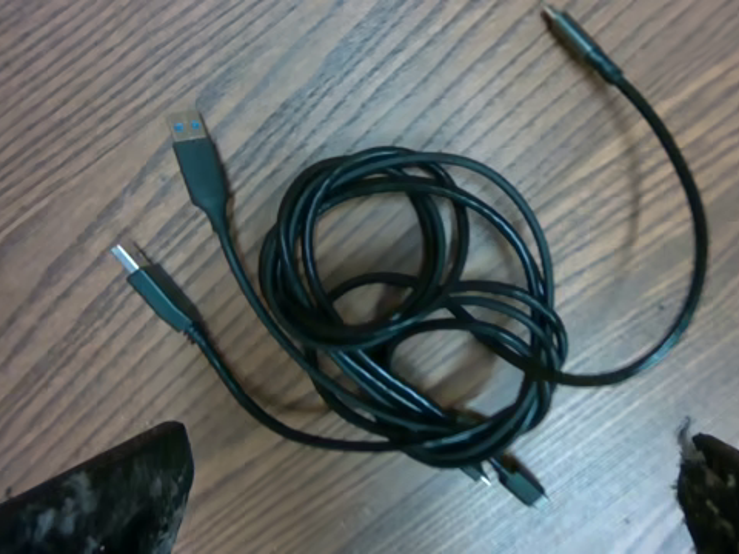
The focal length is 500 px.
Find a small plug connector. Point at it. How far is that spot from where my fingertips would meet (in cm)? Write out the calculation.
Where the fingertips would meet: at (438, 454), depth ≈ 9.5 cm
Small plug connector: at (150, 279), depth ≈ 19.4 cm
Ahead = object depth - fingertip depth = 19.4 - 9.5 = 9.9 cm
Right of the fingertips ≈ -11.3 cm
Down from the fingertips ≈ -3.3 cm
Straight-line distance = sqrt(ahead^2 + right^2 + down^2) = sqrt(9.9^2 + (-11.3)^2 + (-3.3)^2) = 15.4 cm
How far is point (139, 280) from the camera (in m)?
0.192
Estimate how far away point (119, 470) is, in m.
0.073
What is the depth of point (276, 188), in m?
0.208
